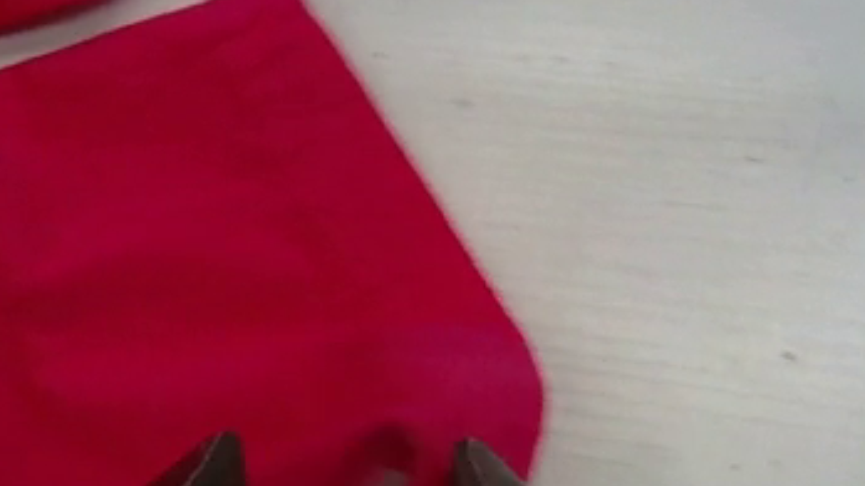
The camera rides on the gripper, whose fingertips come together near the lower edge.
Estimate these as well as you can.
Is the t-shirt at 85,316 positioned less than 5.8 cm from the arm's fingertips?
No
